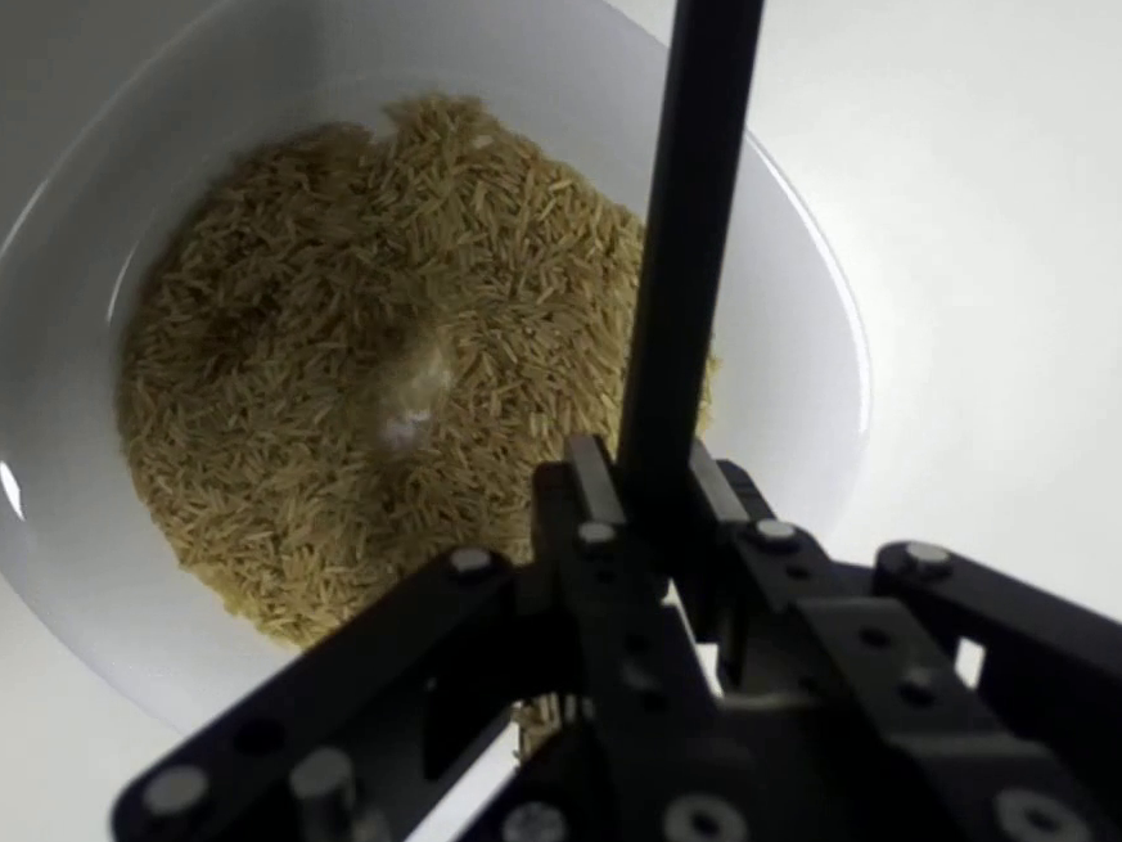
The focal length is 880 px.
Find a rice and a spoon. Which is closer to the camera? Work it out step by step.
Rice: at (273, 450), depth ≈ 23.6 cm
Spoon: at (702, 179), depth ≈ 13.0 cm
Compare the depths: 13.0 < 23.6
Closer: spoon
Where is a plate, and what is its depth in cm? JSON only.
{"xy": [44, 323], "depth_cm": 21.4}
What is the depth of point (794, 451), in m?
0.25
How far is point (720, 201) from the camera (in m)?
0.13
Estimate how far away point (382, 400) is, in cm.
23.7
